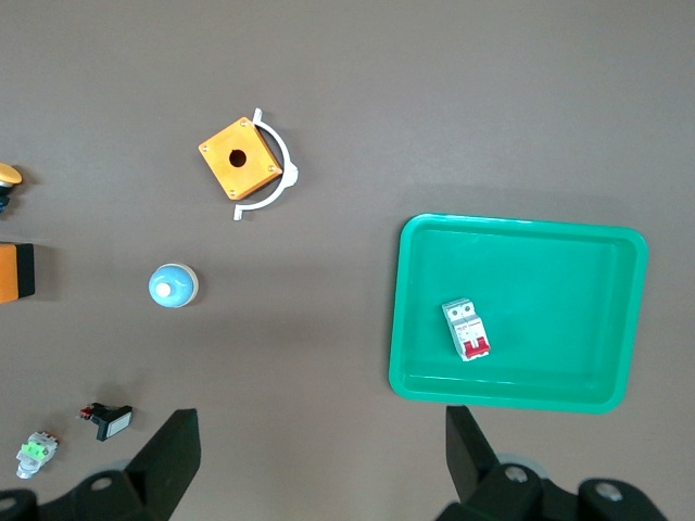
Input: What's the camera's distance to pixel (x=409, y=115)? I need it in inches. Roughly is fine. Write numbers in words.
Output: Twenty-two inches.
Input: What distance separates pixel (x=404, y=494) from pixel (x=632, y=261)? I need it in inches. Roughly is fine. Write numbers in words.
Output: Nineteen inches.
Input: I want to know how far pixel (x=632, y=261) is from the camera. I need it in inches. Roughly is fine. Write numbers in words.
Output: Twenty-two inches.
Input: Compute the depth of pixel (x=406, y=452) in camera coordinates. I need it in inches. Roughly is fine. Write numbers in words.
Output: Twenty-five inches.
